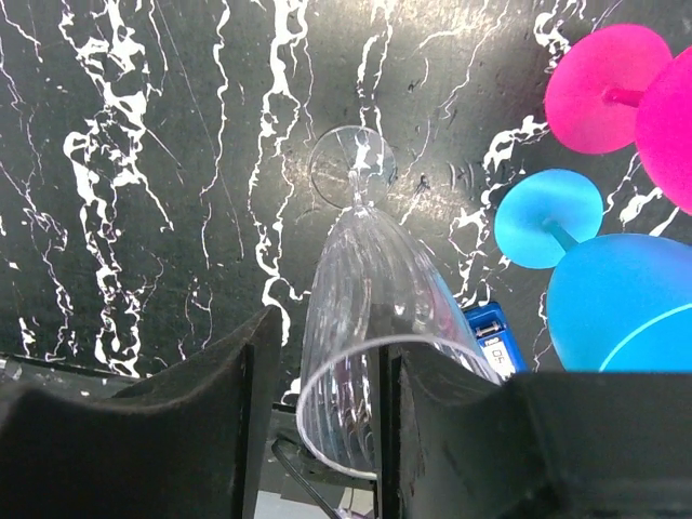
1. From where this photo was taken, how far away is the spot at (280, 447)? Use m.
0.408 metres
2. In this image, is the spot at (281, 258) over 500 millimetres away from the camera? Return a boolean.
False
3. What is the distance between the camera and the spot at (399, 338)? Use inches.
4.2 inches
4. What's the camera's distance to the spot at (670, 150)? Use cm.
15.9 centimetres
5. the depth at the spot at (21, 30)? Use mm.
259 millimetres
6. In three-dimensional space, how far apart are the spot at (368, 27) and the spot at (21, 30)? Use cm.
21.3 centimetres
